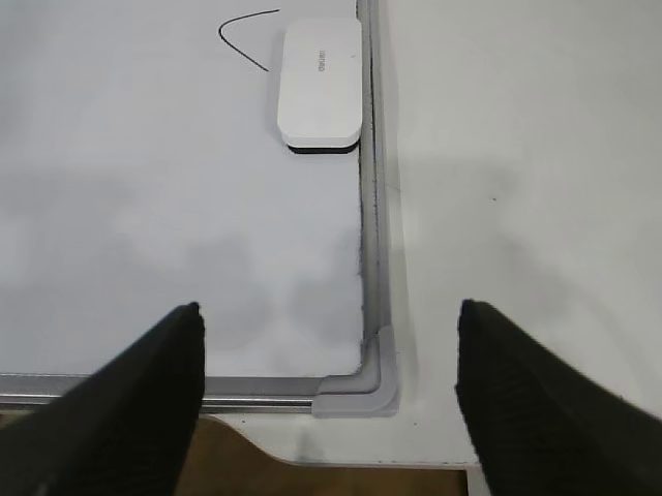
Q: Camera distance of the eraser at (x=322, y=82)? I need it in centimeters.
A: 38.5
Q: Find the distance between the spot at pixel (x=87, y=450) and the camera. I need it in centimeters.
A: 6.7
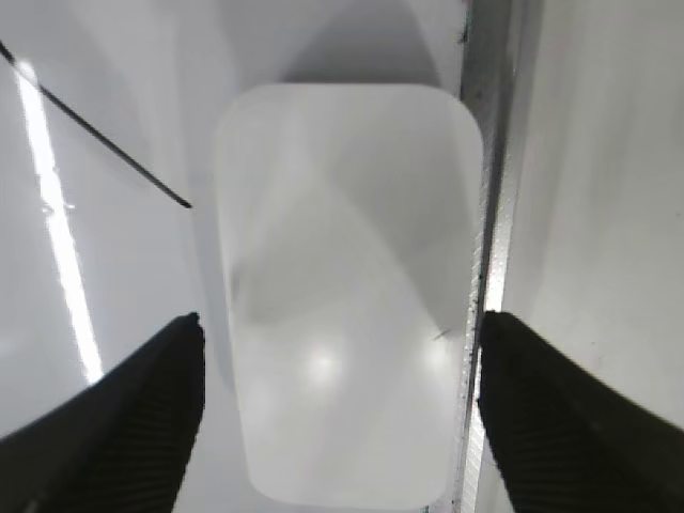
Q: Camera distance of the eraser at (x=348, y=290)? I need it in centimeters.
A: 13.9
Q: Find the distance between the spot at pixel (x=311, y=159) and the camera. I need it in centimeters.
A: 12.5
